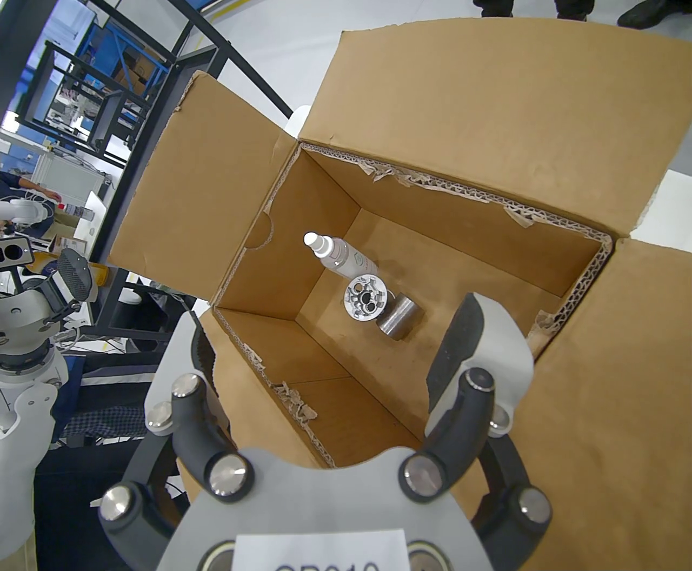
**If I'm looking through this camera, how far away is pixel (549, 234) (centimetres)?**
16.2 centimetres

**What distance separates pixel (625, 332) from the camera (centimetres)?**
12.1 centimetres

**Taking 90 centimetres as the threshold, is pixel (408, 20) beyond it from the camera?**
yes

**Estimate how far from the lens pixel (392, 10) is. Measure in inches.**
51.6 inches

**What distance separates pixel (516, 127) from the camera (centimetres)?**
15.9 centimetres

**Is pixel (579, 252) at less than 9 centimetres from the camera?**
no

